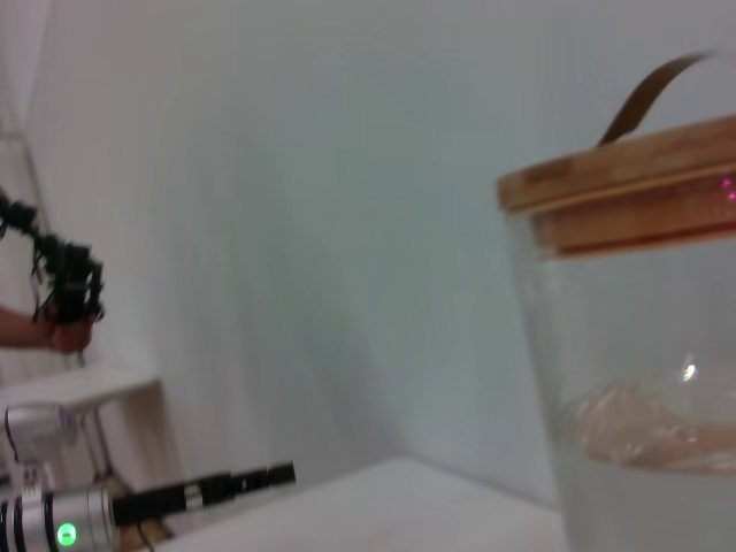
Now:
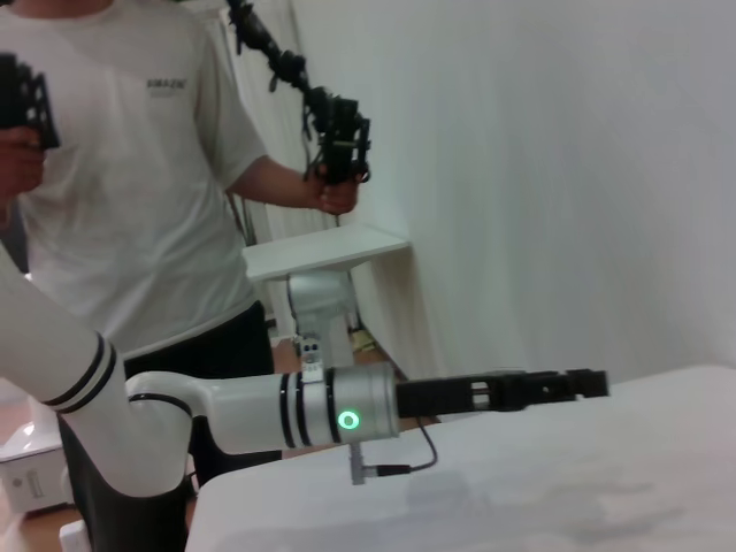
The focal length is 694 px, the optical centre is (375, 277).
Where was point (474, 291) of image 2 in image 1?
[220, 419]
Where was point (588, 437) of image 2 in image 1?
[298, 530]
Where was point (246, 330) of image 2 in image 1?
out of view
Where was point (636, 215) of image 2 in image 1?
[338, 337]
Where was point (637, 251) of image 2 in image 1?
[342, 367]
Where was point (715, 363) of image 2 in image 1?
[405, 455]
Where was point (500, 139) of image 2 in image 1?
[231, 276]
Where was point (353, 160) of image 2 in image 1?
[86, 301]
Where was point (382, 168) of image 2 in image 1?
[126, 306]
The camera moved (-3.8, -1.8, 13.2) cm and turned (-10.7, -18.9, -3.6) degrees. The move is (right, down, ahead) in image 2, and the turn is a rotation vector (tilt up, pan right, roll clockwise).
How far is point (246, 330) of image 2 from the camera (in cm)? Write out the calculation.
Same point in image 1: out of view, so can't triangulate
Estimated depth ~ 117.7 cm
